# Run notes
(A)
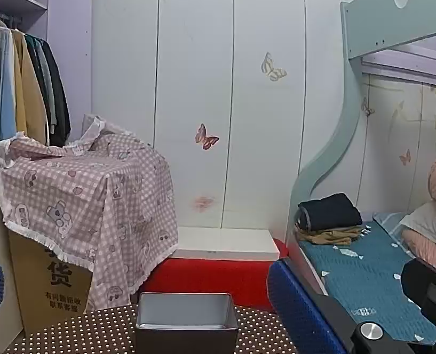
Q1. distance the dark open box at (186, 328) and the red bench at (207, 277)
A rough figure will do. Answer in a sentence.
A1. The estimated distance from the red bench at (207, 277) to the dark open box at (186, 328) is 1.2 metres.

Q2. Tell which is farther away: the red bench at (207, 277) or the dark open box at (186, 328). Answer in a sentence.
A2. Checking the red bench at (207, 277) against the dark open box at (186, 328), the farther from the camera turns out to be the red bench.

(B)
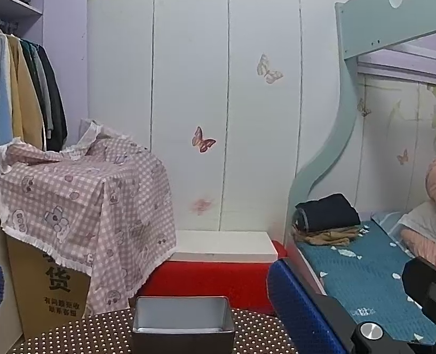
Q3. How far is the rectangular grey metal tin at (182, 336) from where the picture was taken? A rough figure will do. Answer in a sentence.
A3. The rectangular grey metal tin at (182, 336) appears at a camera distance of 0.4 metres.

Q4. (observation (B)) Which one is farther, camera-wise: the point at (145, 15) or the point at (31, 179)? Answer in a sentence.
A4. Between the point at (145, 15) and the point at (31, 179), the more distant from the lens is the point at (145, 15).

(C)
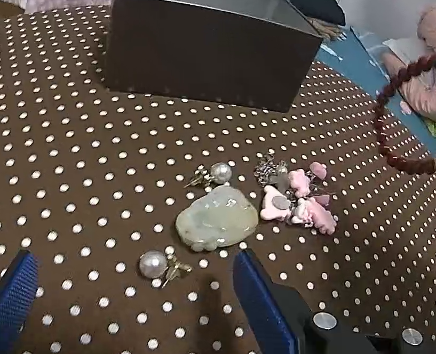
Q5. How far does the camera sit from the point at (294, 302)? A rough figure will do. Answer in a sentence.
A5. In this image, the depth of the point at (294, 302) is roughly 0.1 metres.

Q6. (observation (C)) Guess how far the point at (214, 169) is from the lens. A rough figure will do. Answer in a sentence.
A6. Looking through the camera, the point at (214, 169) is about 0.2 metres away.

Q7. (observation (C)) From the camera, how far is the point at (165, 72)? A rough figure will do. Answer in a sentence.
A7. The camera is separated from the point at (165, 72) by 0.2 metres.

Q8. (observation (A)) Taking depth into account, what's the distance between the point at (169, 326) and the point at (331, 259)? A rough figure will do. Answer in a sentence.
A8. The vector from the point at (169, 326) to the point at (331, 259) has a length of 1.2 metres.

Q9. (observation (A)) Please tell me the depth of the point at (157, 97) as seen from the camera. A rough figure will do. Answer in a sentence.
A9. The picture puts the point at (157, 97) at a depth of 1.7 metres.

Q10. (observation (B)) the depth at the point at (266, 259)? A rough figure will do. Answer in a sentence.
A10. Relative to the camera, the point at (266, 259) sits at a depth of 1.6 metres.

